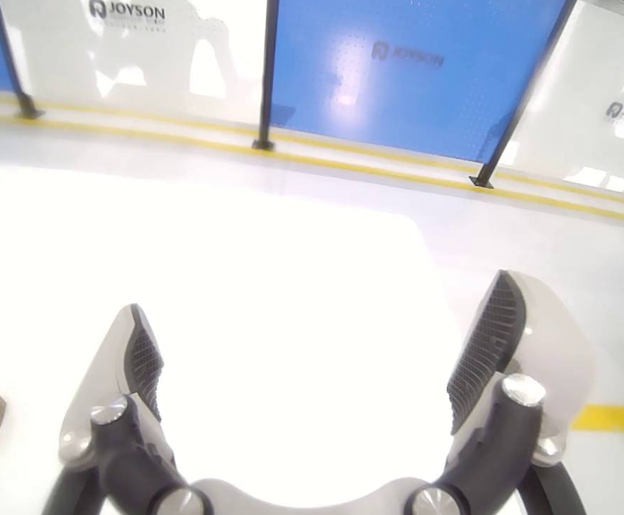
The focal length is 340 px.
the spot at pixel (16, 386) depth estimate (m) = 0.3
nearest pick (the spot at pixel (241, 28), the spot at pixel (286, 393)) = spot at pixel (286, 393)
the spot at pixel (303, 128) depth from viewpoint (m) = 2.2
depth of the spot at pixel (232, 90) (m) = 2.0
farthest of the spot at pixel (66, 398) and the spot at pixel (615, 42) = spot at pixel (615, 42)
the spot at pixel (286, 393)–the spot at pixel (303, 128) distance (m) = 2.1
